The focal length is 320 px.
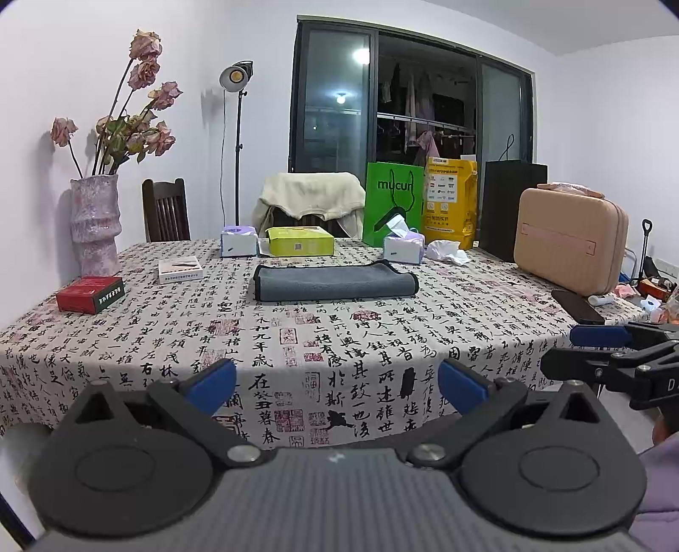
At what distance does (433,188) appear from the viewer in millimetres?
999

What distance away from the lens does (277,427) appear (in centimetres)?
36.6

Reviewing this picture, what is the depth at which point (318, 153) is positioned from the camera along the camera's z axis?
7.841 ft

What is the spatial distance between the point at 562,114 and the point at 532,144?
2.112ft

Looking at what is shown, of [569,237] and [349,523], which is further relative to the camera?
[569,237]

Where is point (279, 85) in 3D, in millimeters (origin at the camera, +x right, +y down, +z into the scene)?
(-431, -1467, 1996)

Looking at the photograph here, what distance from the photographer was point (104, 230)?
574 mm

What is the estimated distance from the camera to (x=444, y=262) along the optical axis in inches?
33.58

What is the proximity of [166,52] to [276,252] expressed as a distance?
1115 mm

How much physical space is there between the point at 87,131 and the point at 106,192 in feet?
0.735

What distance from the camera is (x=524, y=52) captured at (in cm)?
218.3

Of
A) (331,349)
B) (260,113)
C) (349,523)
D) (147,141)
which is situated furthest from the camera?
(260,113)

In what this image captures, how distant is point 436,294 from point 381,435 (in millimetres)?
306

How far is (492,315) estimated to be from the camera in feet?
1.657

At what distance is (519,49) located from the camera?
85.49 inches

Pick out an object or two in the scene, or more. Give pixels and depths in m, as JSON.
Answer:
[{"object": "red rectangular box", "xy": [90, 293], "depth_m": 0.420}, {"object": "yellow-green cardboard box", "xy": [300, 241], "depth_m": 0.833}, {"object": "rigid beige hard-shell case", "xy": [569, 242], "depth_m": 0.606}, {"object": "flat white box", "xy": [179, 269], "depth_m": 0.616}]

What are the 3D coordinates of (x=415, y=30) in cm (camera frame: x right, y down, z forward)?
(66.9, -218.0, 202.4)

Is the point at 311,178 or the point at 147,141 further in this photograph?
the point at 311,178
